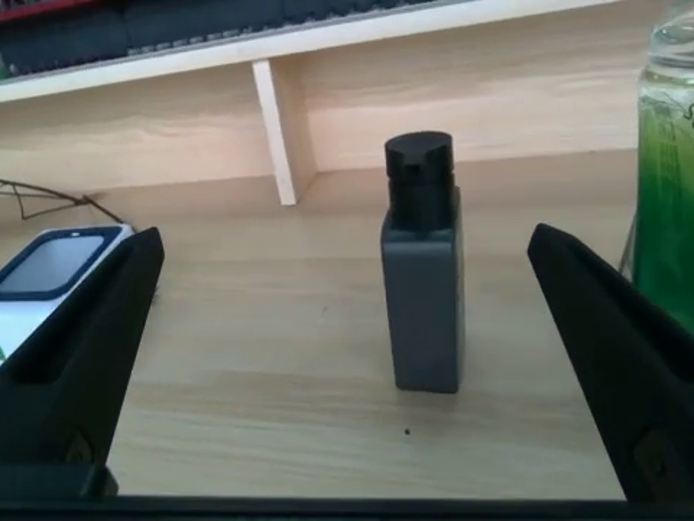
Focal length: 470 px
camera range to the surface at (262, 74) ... 48.0 cm.
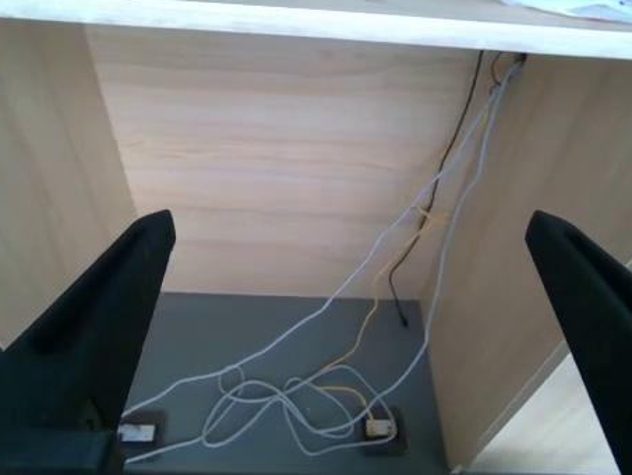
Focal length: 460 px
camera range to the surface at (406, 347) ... 125.9 cm.
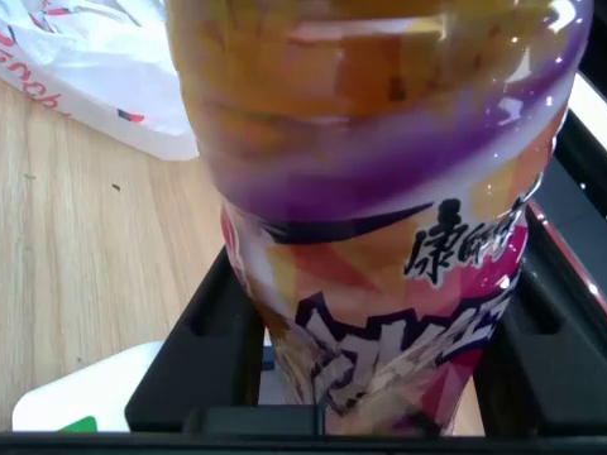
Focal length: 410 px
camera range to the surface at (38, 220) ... 21.5 cm.
